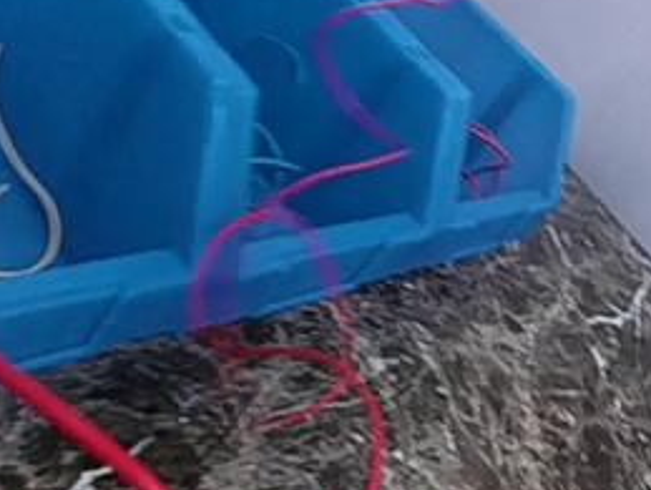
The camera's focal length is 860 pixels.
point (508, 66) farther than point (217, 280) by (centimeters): 23.4
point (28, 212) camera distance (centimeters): 33.4
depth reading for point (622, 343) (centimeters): 58.0
